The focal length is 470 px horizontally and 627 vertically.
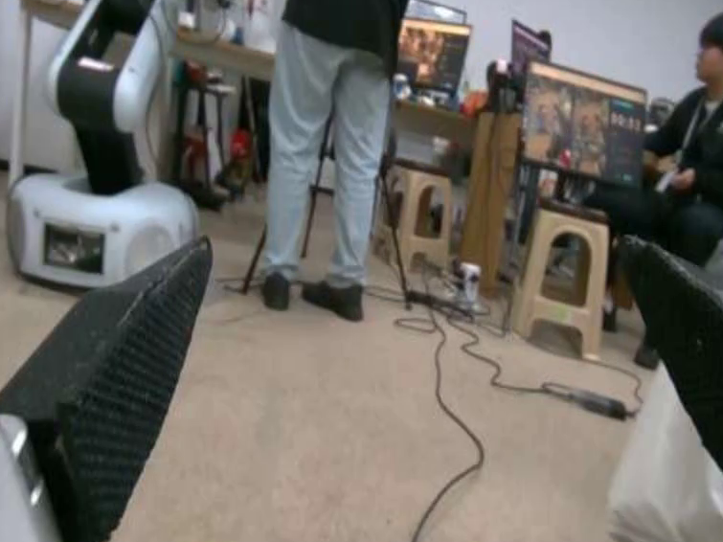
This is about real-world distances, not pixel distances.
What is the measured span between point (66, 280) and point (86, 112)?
0.36 metres

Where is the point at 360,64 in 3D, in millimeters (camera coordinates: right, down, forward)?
(-1, -492, 1477)

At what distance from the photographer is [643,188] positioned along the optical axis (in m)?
2.10

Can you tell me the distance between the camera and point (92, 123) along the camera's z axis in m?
1.36

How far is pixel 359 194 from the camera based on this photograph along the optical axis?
1574 millimetres

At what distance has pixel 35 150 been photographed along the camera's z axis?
7.681ft

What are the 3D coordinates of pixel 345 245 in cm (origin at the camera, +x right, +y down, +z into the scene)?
(-5.3, -6.5, 162.0)

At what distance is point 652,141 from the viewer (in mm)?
2241

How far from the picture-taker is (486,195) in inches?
88.59

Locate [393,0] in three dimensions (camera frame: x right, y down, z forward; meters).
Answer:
(0.098, -0.622, 1.412)

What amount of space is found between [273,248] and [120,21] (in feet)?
2.46

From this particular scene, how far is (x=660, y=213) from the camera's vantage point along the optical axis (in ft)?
6.43

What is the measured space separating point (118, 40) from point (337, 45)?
0.77 m

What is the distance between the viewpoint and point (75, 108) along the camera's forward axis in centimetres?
134.0

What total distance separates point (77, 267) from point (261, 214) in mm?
1509

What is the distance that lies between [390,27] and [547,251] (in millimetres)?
894

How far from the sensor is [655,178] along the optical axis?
219.6 centimetres
